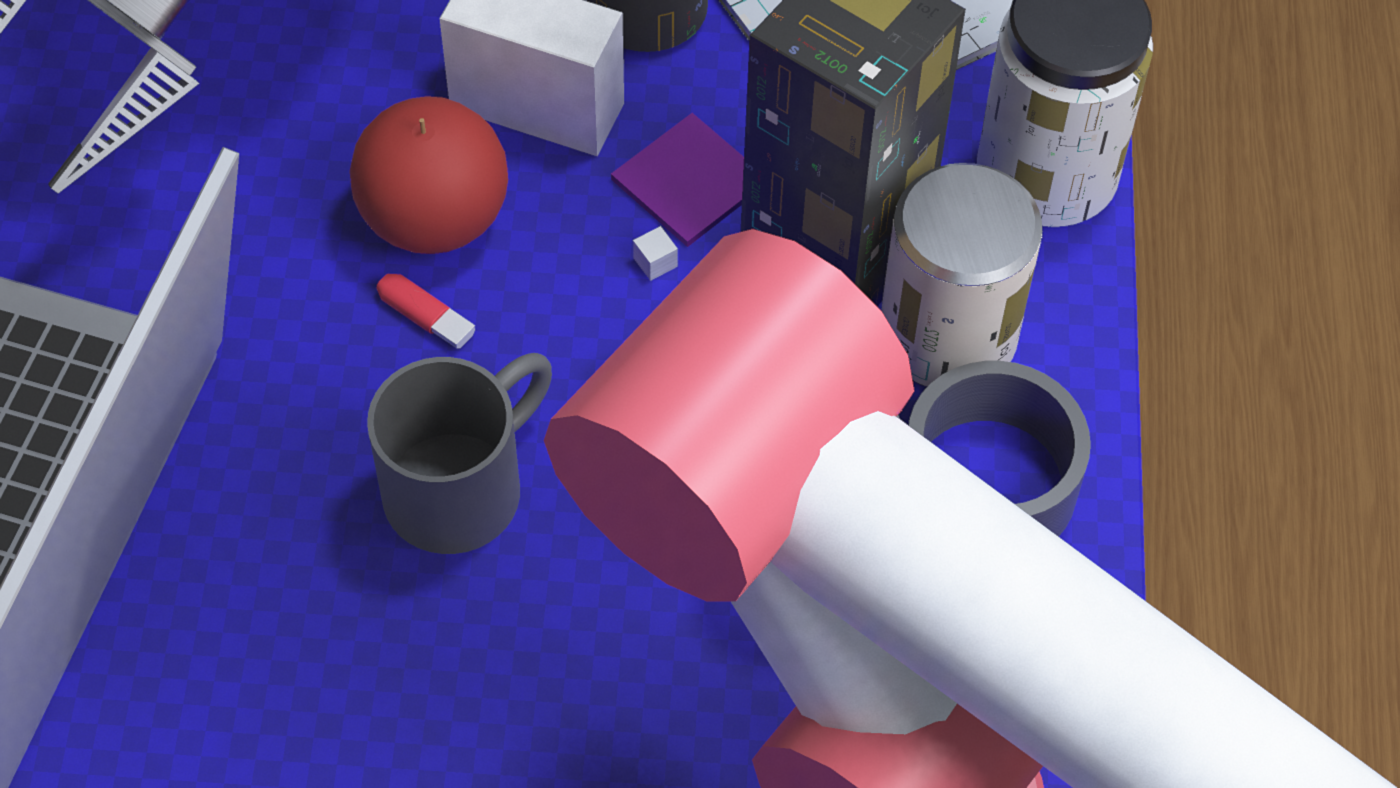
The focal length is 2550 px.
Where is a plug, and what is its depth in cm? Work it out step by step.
Location: (424, 309)
Edges: (381, 280), (468, 339)
Apparent span = √((468 - 381)² + (339 - 280)²) = 105 px
Physical span ≈ 5.9 cm
Distance from the camera = focal length × physical span / apparent span = 2550 × 5.9 / 105 = 143.3 cm
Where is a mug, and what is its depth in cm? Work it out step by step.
Location: (448, 439)
Edges: (457, 358), (465, 551)
Apparent span = √((465 - 457)² + (551 - 358)²) = 193 px
Physical span ≈ 9.9 cm
Distance from the camera = focal length × physical span / apparent span = 2550 × 9.9 / 193 = 130.8 cm
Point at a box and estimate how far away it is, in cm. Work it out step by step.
Location: (537, 66)
Edges: (447, 78), (623, 78)
Apparent span = 623 - 447 = 176 px
Physical span ≈ 9.8 cm
Distance from the camera = focal length × physical span / apparent span = 2550 × 9.8 / 176 = 142.0 cm
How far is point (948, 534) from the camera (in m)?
0.991
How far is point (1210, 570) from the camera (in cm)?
201.7
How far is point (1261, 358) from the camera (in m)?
2.119
